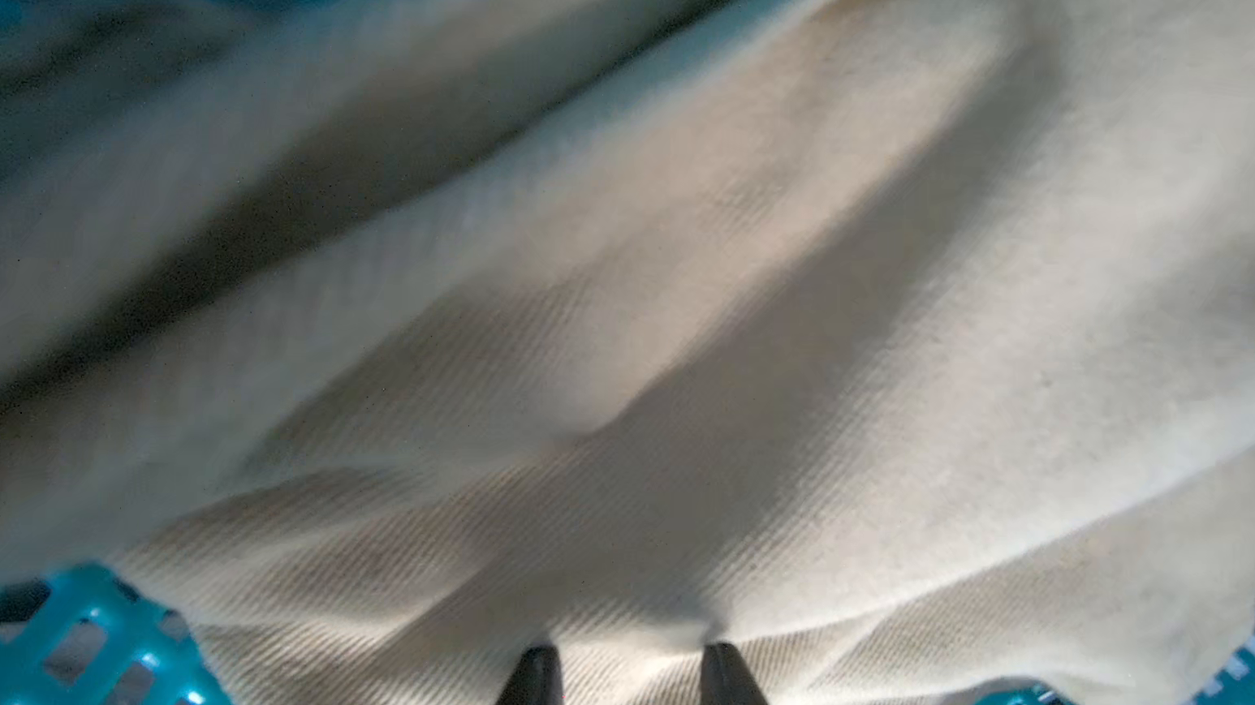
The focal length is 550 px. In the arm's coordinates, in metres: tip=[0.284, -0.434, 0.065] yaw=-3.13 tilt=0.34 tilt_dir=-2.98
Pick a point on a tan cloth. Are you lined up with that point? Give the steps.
Tan cloth: at (706, 240)
Where the gripper would land: (636, 623)
Gap right in the picture ≈ 0.015 m
Gap up in the picture ≈ 0.060 m
Picture right, in the arm's axes = (cos(yaw), sin(yaw)) = (cos(-3.13), sin(-3.13)) = (-1.000, -0.012)
Picture up, in the arm's axes = (-sin(yaw), cos(yaw)) = (0.012, -1.000)
Move = gap right × picture right + gap up × picture up = 0.015 × (-1.000, -0.012) + 0.060 × (0.012, -1.000) = (-0.014, -0.060) m
Goal = tip + move = (0.284, -0.434) + (-0.014, -0.060) = (0.270, -0.494) m
Length of the move = √((-0.014)² + (-0.060)²) = 0.062 m
Lined up (within 0.02 m)? 0.062 ≥ 0.02, so no
